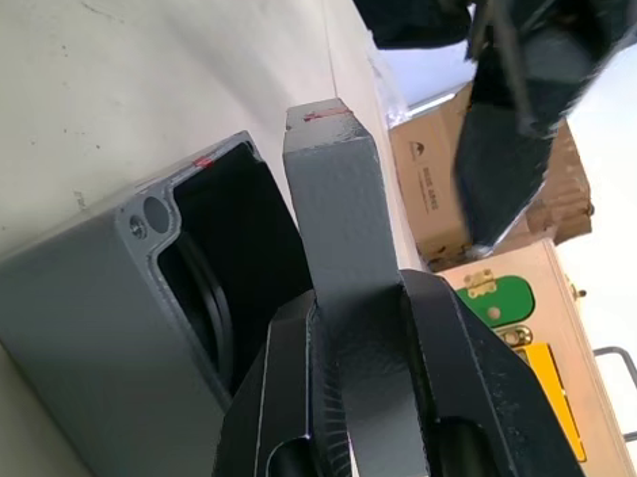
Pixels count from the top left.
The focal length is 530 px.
Does the camera see the spot at pixel x=365, y=218 at a greater distance than the spot at pixel x=564, y=293?

no

Estimate depth: the open grey box at x=68, y=332.

About 0.101 metres from the camera.

In three-dimensional space, how far apart are the spot at pixel x=575, y=189 and the open grey box at x=68, y=332?

Just about 0.613 metres.

what depth is the spot at pixel x=541, y=362 at

The depth is 0.465 metres.

